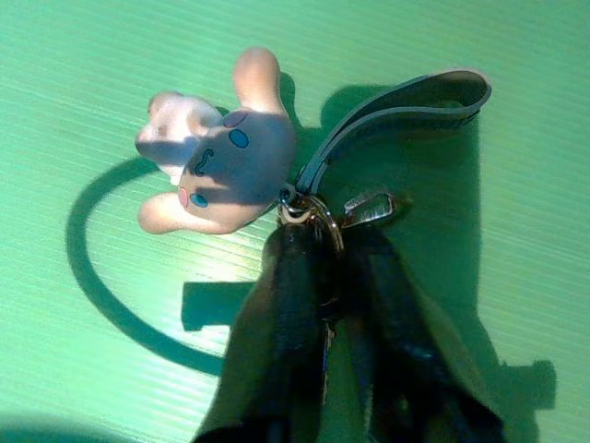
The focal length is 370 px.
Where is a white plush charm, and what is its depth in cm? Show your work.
Position in the image: (218, 167)
Edges: (136, 146), (294, 137)
Size in the image = √((294 − 136)² + (146 − 137)²) = 158 px
Real size ≈ 4.3 cm
Depth = focal length × real size / size in the image = 370 × 4.3 / 158 = 10.1 cm
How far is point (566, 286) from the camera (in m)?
0.101
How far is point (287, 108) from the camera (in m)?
0.097
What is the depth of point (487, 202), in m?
0.102
